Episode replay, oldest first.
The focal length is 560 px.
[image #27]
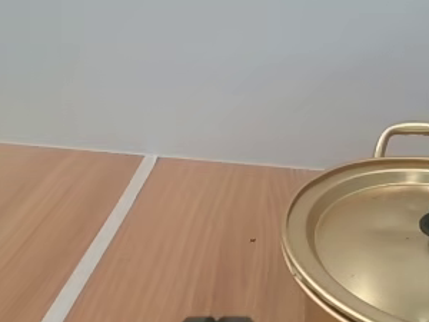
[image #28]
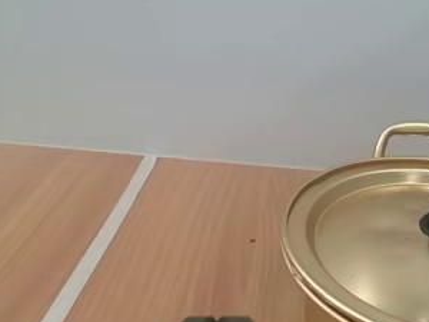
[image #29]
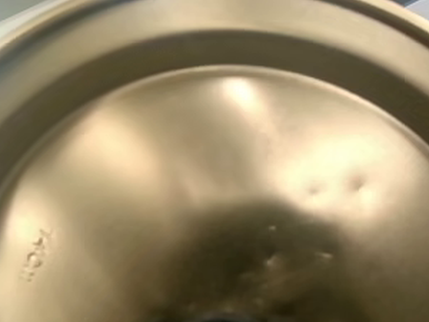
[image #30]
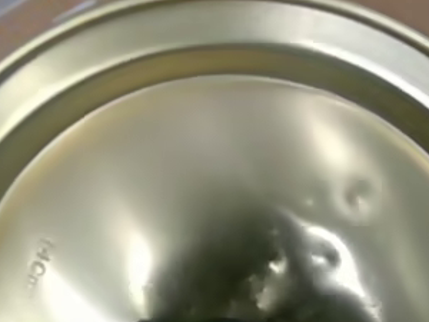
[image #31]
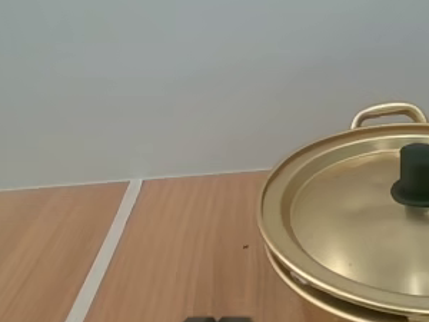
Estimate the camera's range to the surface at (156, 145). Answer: From where the picture was taken, the surface at (156, 145) is about 505mm away.
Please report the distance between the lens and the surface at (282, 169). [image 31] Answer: The z-distance from the camera to the surface at (282, 169) is 326mm.
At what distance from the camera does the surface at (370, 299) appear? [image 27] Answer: The photo places the surface at (370, 299) at a depth of 232mm.
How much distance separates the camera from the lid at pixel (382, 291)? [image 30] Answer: The estimated depth of the lid at pixel (382, 291) from the camera is 137mm.
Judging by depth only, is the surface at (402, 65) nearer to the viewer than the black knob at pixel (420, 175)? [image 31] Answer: nope
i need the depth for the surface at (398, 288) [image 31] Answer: Relative to the camera, the surface at (398, 288) sits at a depth of 228mm.
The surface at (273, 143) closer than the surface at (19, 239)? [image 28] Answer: nope
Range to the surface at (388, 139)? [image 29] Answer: Seen from the camera, the surface at (388, 139) lies at a depth of 151mm.
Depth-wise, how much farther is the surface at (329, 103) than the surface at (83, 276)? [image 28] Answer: The surface at (329, 103) is more remote from the camera than the surface at (83, 276) by 104mm.
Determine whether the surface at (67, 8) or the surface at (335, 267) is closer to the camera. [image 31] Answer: Of the surface at (67, 8) and the surface at (335, 267), the camera is closer to the surface at (335, 267).
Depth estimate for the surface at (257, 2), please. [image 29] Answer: The surface at (257, 2) has a depth from the camera of 150mm.
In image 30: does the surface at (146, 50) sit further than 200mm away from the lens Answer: nope
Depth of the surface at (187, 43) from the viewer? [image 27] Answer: The distance from the camera to the surface at (187, 43) is 468mm.
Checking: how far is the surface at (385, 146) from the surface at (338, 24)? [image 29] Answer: Taking depth into account, the surface at (385, 146) and the surface at (338, 24) are 35mm apart.
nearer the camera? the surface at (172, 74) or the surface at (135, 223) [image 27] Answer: Looking at the surface at (172, 74) and the surface at (135, 223), what sits nearer the lens is the surface at (135, 223).
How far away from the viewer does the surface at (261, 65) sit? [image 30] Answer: The surface at (261, 65) appears at a camera distance of 146mm.
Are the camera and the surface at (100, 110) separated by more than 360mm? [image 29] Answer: nope
